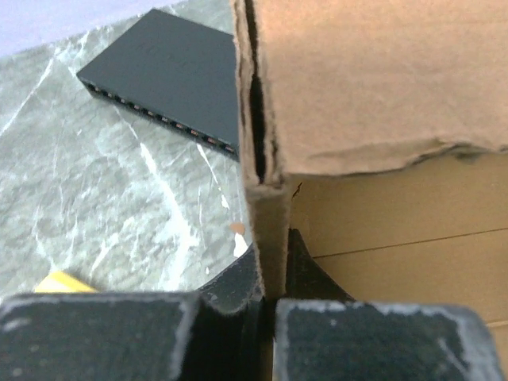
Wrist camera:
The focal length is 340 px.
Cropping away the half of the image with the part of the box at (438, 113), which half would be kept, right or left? Left
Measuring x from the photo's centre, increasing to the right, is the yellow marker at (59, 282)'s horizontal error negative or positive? Negative
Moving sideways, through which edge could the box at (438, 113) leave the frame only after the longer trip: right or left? Left
